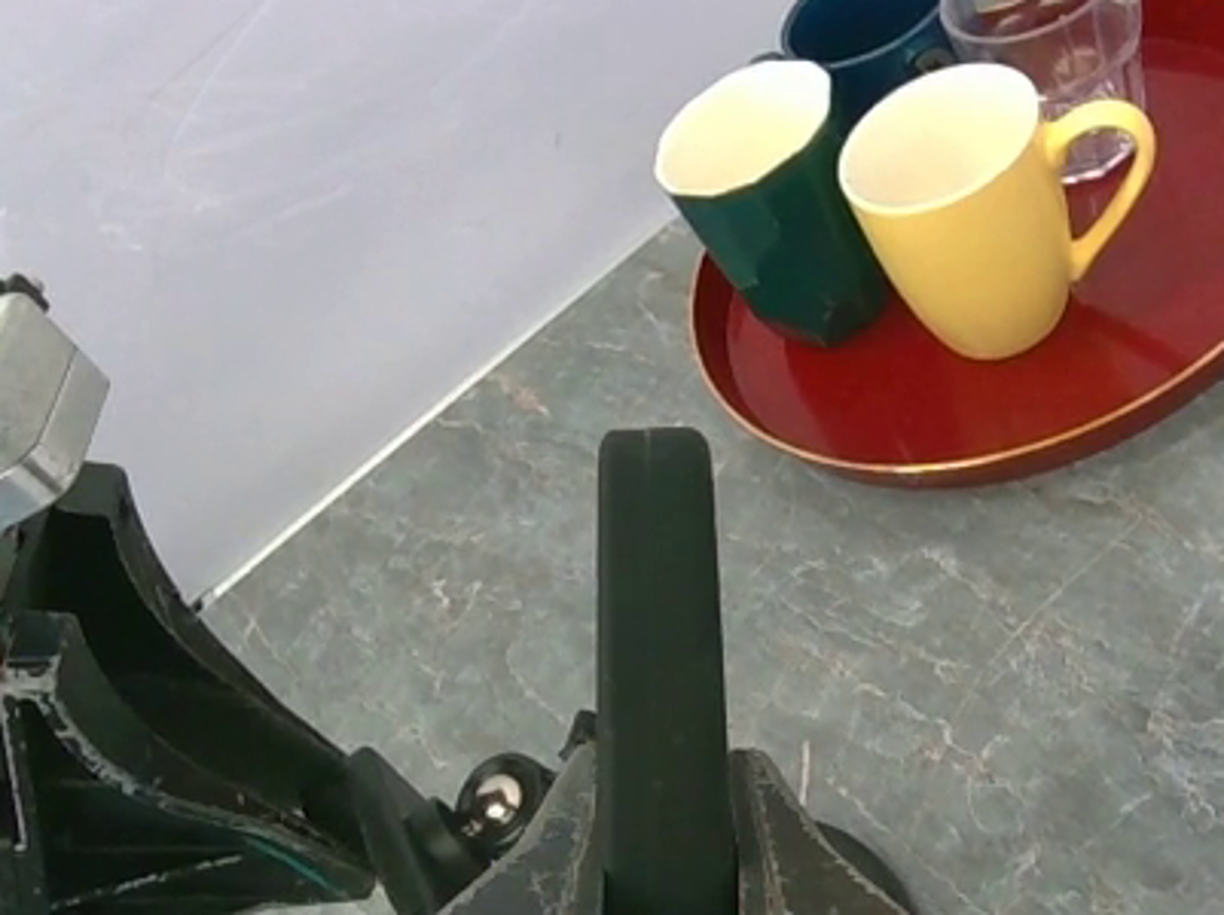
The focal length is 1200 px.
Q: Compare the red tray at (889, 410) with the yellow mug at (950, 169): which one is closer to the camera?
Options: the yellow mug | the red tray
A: the yellow mug
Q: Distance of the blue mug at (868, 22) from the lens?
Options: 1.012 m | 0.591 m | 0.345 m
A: 0.591 m
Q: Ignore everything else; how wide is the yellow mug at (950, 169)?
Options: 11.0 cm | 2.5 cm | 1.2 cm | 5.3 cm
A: 11.0 cm
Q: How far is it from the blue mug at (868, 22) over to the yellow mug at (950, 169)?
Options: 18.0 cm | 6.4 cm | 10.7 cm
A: 18.0 cm
